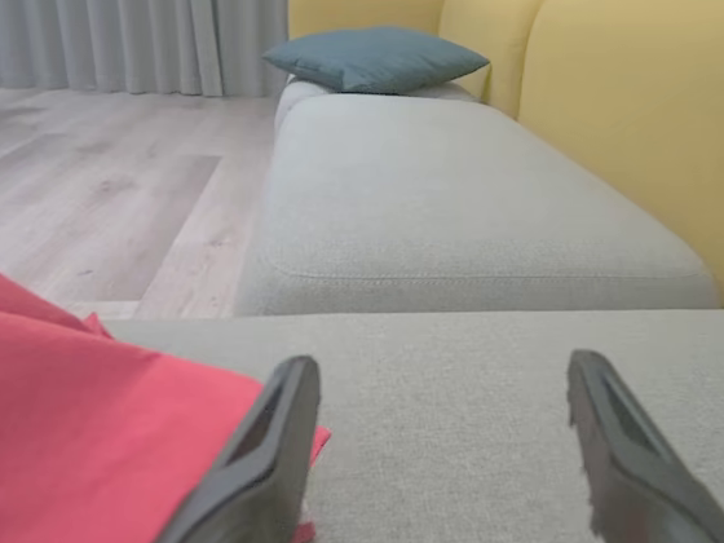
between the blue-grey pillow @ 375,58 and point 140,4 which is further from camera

point 140,4

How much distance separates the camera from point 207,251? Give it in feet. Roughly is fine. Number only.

5

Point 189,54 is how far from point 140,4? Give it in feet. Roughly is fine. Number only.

1

